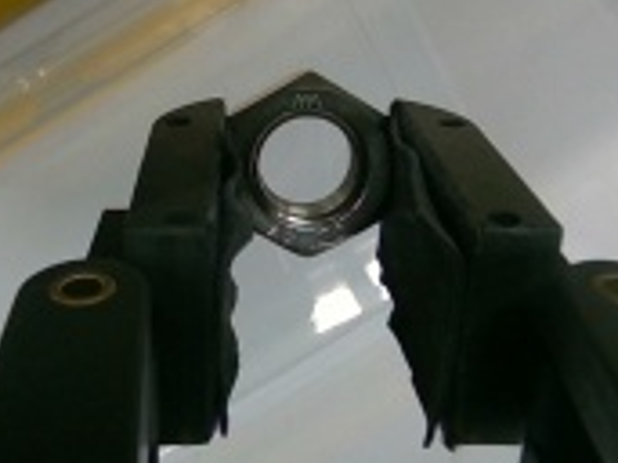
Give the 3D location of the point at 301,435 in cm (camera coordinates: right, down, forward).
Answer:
(-0.4, 9.6, 37.6)

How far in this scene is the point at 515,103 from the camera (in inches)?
14.47

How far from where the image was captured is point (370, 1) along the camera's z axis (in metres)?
0.344

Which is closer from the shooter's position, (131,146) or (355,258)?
(131,146)

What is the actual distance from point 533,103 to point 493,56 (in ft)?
0.097

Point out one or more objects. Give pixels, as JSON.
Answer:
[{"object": "hex nut", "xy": [309, 186]}]

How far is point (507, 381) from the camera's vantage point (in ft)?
0.286

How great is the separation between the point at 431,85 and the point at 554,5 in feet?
0.223

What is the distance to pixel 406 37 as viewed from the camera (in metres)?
0.351

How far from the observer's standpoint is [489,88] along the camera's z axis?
364 millimetres

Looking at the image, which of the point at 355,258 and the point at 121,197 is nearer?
the point at 121,197

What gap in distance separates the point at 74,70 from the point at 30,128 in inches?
1.22

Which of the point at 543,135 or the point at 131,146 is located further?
the point at 543,135

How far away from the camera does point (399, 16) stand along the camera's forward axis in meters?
0.348

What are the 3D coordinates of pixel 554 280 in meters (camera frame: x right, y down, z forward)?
(0.025, 0.005, 0.082)

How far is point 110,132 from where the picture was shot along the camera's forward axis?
1.085 feet

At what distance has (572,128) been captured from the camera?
37.6 centimetres
